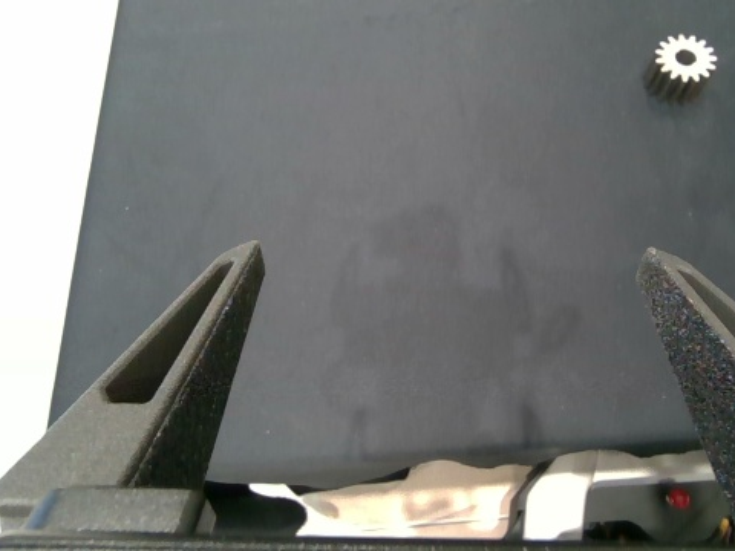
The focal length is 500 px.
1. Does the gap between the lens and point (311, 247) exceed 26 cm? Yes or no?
Yes
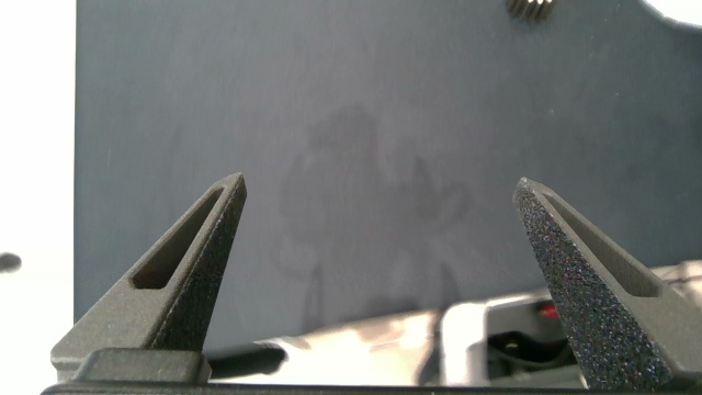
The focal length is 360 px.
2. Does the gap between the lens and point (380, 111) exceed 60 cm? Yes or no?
No
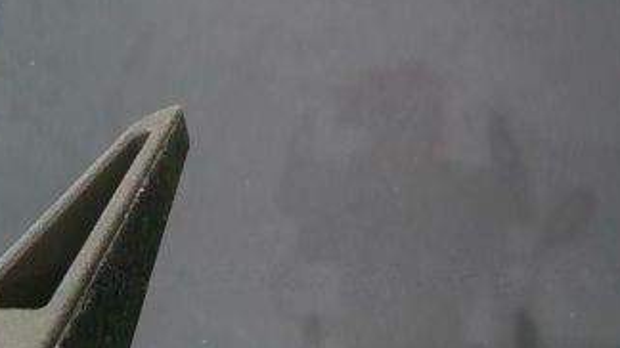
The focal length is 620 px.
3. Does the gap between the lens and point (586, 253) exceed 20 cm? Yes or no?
Yes
